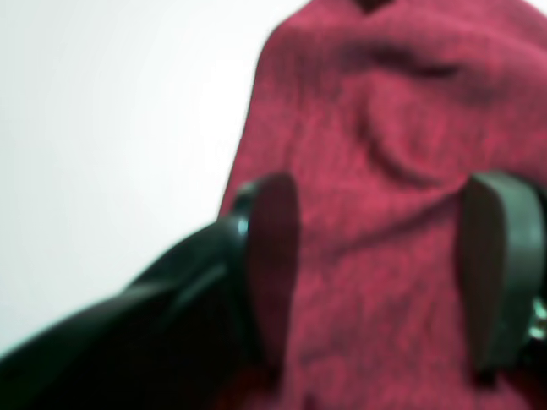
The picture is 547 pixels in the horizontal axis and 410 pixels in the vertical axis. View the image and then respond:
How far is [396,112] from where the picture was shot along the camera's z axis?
0.443 ft

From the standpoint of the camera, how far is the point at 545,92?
119 millimetres

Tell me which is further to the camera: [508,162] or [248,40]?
[248,40]

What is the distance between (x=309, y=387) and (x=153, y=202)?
0.074m

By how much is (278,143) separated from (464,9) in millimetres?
72

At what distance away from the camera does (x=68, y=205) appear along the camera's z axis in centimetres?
16.1

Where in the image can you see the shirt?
(479,144)

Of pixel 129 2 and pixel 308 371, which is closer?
pixel 308 371

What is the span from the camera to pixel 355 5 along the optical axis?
155mm

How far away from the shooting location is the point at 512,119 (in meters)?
0.123

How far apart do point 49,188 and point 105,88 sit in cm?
3.8

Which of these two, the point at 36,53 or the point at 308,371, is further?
the point at 36,53

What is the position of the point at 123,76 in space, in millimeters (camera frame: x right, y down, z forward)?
(-48, -43, 174)

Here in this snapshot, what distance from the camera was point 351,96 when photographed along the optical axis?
0.143m

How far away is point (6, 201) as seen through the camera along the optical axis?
16.9cm

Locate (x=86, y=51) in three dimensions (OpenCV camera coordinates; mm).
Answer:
(-62, -53, 184)

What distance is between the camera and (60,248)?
0.155 meters

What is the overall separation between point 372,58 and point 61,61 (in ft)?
0.365
